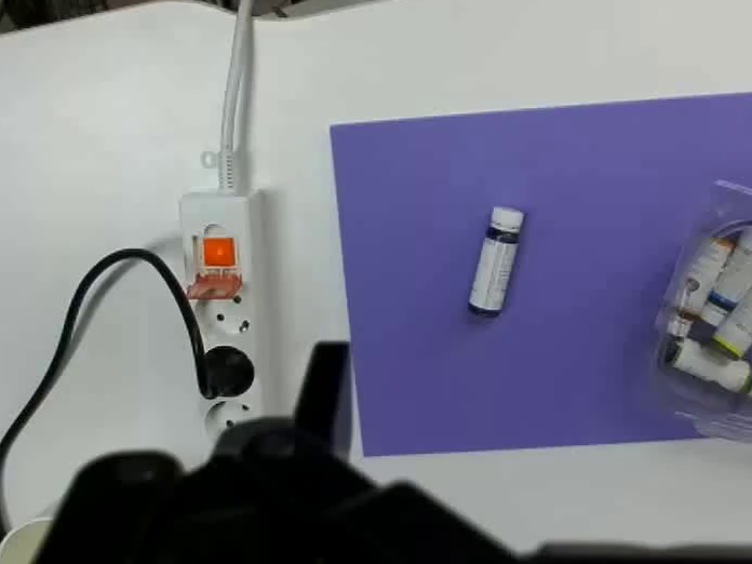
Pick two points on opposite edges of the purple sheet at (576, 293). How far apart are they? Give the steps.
Real span ≈ 26.0 cm
Opposite edges: (562, 107), (589, 446)
Span in the image = √((589 - 562)² + (446 - 107)²) = 340 px
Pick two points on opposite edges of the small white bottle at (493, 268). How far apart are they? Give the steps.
Real span ≈ 7.9 cm
Opposite edges: (483, 315), (508, 208)
Span in the image = √((508 - 483)² + (315 - 208)²) = 110 px
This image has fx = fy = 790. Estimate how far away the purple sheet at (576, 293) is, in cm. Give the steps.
Distance = focal length × real span / span in the image = 790 × 26.0 / 340 = 60.4 cm
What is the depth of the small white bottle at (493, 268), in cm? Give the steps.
Distance = focal length × real span / span in the image = 790 × 7.9 / 110 = 56.7 cm
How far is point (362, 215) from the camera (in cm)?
57.8
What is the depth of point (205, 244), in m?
0.548
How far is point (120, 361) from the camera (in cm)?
61.2
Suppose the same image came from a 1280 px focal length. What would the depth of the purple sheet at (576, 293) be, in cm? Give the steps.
Distance = focal length × real span / span in the image = 1280 × 26.0 / 340 = 97.9 cm
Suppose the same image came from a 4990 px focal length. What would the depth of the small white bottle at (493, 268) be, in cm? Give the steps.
Distance = focal length × real span / span in the image = 4990 × 7.9 / 110 = 358.4 cm
